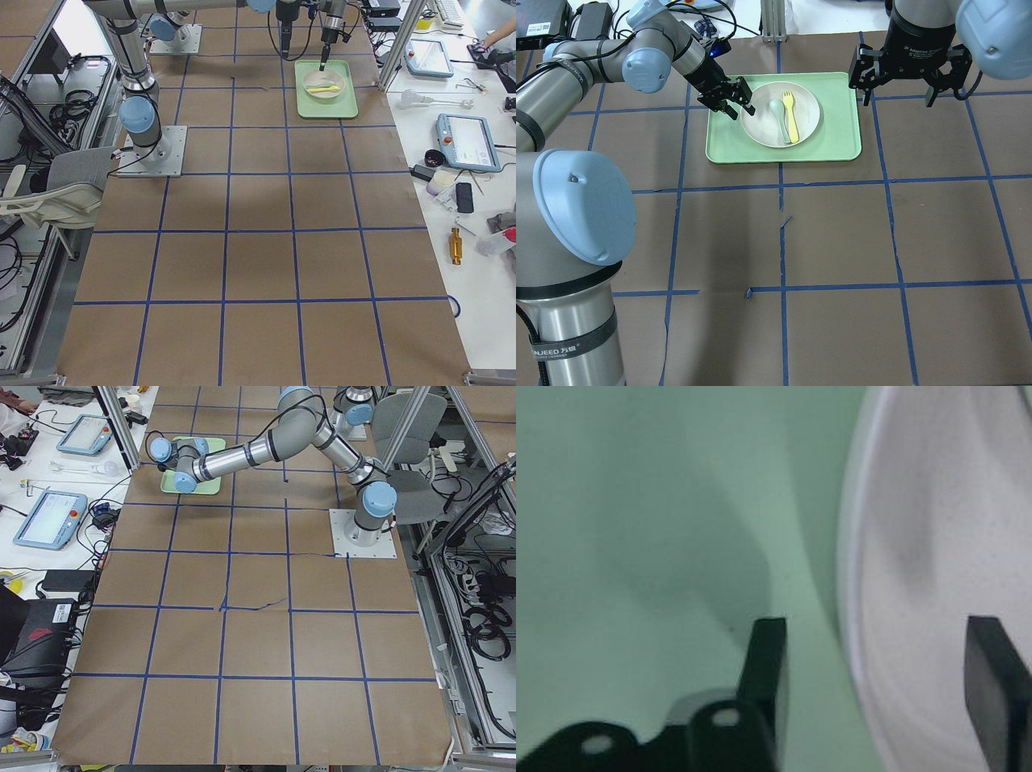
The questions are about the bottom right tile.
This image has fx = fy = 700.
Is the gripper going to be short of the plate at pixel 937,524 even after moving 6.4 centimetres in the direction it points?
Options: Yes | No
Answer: No
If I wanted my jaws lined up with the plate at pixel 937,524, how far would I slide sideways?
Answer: 1.6 centimetres right
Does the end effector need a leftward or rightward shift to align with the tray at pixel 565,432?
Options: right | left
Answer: left
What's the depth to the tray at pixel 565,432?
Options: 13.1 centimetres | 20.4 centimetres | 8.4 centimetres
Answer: 13.1 centimetres
